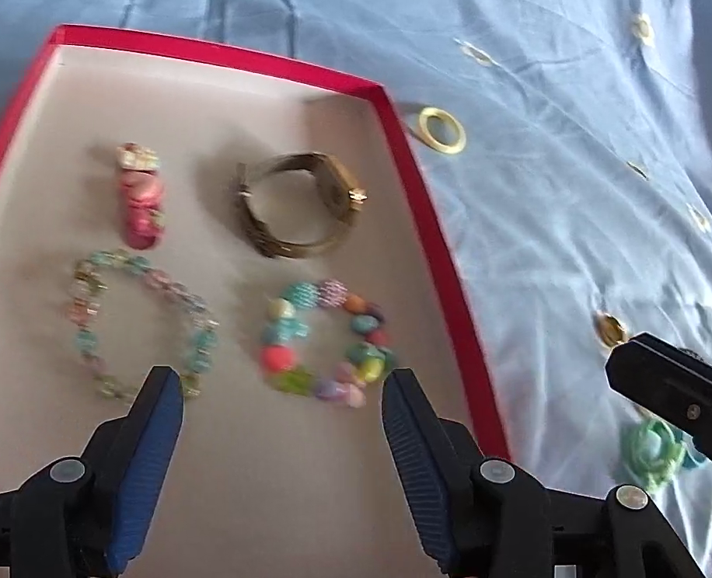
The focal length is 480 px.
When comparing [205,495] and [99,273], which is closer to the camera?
[205,495]

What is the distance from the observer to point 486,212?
305 millimetres

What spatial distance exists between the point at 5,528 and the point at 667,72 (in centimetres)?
80.9

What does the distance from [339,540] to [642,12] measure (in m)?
0.720

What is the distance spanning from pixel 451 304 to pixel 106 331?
151 mm

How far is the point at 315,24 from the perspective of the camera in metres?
0.340

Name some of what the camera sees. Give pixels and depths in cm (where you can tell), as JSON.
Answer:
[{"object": "colourful bead bracelet", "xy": [324, 339]}, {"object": "yellow ring", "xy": [444, 130]}, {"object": "metal watch", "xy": [301, 204], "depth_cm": 23.8}, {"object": "pale bead bracelet", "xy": [141, 328]}, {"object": "pink clip", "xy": [141, 200], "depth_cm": 18.7}]

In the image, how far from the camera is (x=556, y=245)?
1.031ft

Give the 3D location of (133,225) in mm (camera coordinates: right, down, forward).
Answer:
(-91, -26, 181)

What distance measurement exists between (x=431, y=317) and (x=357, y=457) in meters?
0.079

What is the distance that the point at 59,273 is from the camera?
0.165 m

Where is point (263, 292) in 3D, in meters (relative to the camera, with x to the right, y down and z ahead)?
(-0.040, 0.002, 0.204)

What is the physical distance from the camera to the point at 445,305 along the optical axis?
22.5 cm

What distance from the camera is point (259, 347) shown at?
189 millimetres

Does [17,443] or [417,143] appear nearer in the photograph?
[17,443]

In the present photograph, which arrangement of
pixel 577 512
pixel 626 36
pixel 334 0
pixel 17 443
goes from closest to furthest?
pixel 577 512 < pixel 17 443 < pixel 334 0 < pixel 626 36

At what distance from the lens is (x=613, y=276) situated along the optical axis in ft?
1.058

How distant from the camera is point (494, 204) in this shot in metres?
0.313
